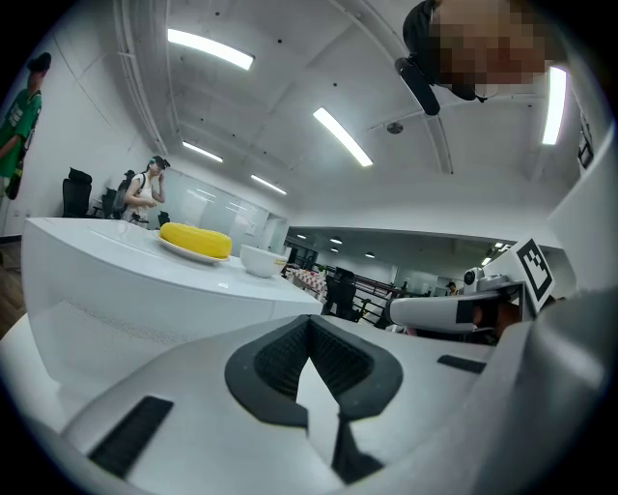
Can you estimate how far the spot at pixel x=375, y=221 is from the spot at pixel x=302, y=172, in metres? 2.906 m.
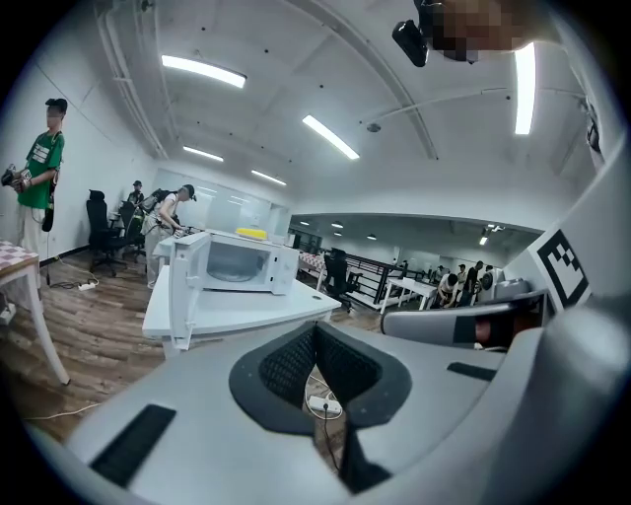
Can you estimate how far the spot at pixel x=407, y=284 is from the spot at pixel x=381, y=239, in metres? 3.321 m.
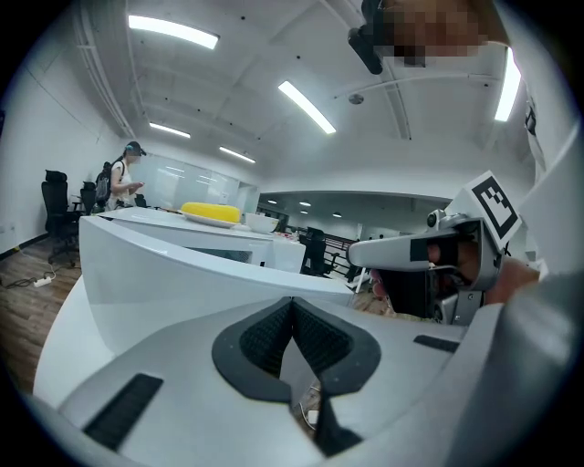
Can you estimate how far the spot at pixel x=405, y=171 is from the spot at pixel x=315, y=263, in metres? 2.554 m.
